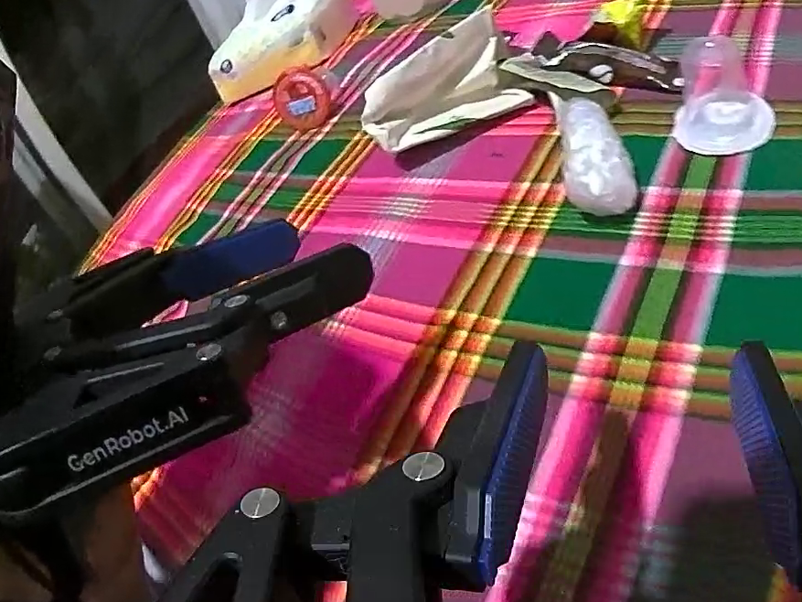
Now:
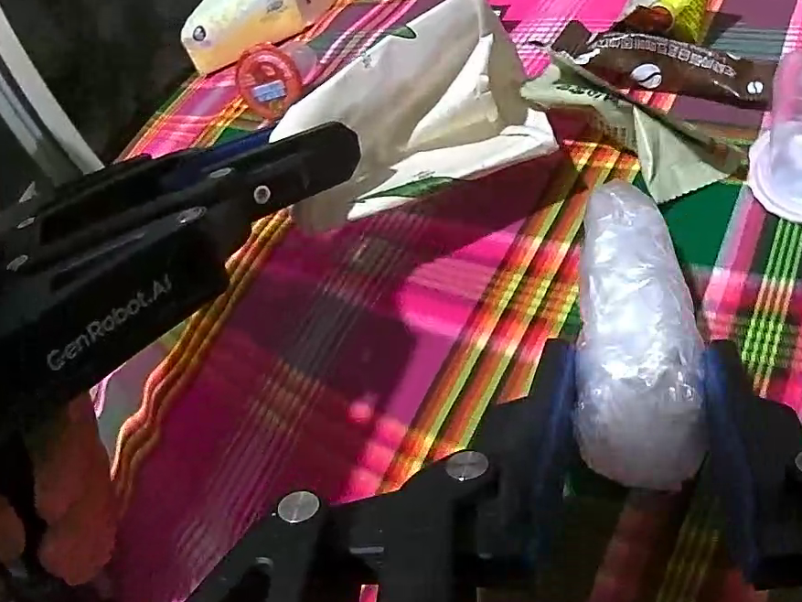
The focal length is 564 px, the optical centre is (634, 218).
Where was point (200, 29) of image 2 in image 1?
[227, 63]
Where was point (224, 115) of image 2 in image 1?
[257, 131]
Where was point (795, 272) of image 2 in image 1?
[705, 186]
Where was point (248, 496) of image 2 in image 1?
[303, 380]
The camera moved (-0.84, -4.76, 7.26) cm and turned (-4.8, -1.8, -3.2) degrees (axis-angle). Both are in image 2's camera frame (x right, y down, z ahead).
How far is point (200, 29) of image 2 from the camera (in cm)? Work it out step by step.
Same point in image 1: (227, 63)
Lens distortion: too large to triangulate
Estimated depth ~ 33.1 cm
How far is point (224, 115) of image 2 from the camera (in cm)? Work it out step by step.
Same point in image 1: (257, 131)
Lens distortion: too large to triangulate
Estimated depth ~ 30.3 cm
